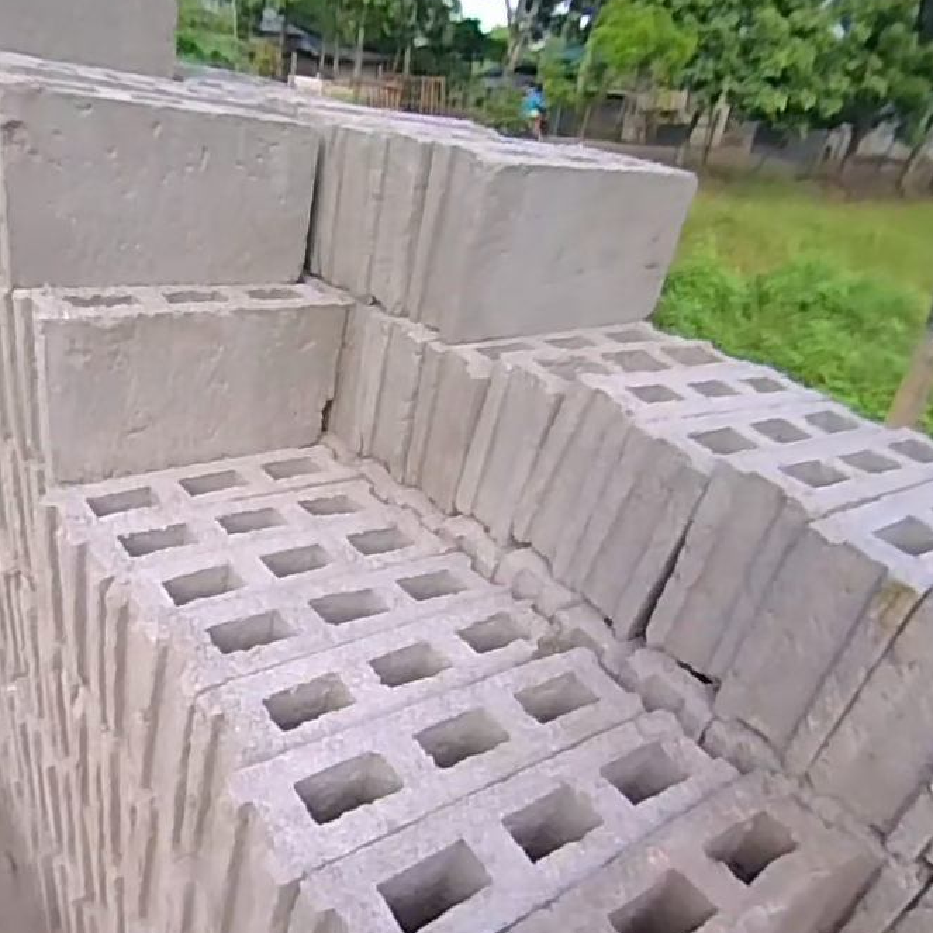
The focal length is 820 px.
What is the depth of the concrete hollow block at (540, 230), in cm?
103.8
